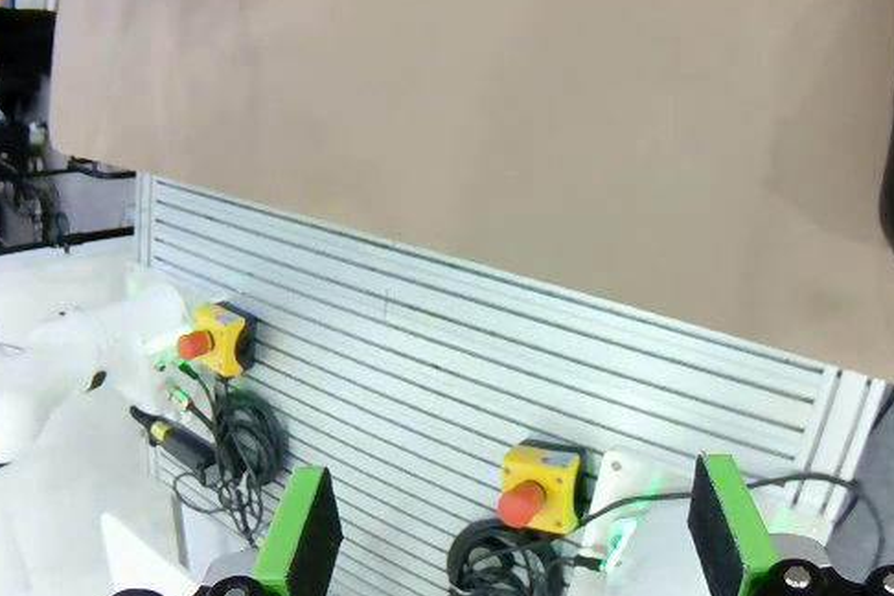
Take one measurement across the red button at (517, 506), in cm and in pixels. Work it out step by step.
Physical span ≈ 4.8 cm
Opposite edges: (503, 521), (538, 486)
Span in pixels = √((538 - 503)² + (521 - 486)²) = 49 px
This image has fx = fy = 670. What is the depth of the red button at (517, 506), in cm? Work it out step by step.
Distance = focal length × physical span / span in pixels = 670 × 4.8 / 49 = 65.6 cm
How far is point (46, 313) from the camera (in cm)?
101.1
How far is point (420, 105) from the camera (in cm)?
53.8
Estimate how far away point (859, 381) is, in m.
0.54
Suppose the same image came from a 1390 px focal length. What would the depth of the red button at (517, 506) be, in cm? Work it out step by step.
Distance = focal length × physical span / span in pixels = 1390 × 4.8 / 49 = 136.2 cm
